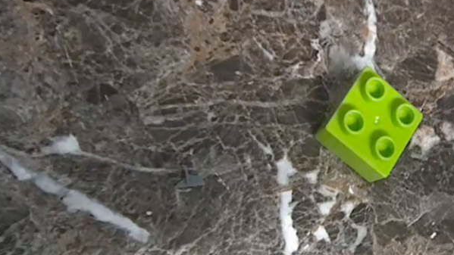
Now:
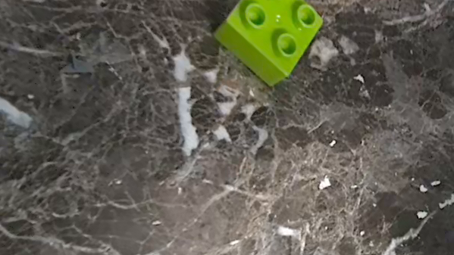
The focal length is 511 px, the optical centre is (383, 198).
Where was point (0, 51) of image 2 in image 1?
[124, 173]
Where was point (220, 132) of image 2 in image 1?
[319, 232]
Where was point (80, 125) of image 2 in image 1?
[191, 237]
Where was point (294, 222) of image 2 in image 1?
out of view
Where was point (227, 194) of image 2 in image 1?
out of view
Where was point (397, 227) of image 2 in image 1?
out of view
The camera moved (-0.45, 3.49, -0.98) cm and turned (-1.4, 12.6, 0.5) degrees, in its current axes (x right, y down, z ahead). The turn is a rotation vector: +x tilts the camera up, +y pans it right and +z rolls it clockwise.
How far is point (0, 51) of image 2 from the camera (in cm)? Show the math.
In image 1: (124, 173)
Lens distortion: small, but non-square pixels can throw off triangulation
Depth by eye ≈ 17.4 cm
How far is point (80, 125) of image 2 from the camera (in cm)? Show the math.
In image 1: (191, 237)
Lens distortion: small, but non-square pixels can throw off triangulation
Depth by eye ≈ 18.6 cm
